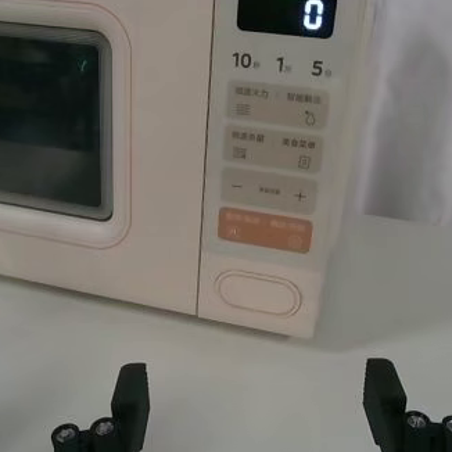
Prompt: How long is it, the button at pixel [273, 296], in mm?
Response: 57

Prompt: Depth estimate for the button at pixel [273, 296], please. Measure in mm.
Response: 359

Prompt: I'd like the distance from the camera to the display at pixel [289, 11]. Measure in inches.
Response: 11.5

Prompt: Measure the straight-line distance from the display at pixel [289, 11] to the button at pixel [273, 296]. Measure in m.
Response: 0.177

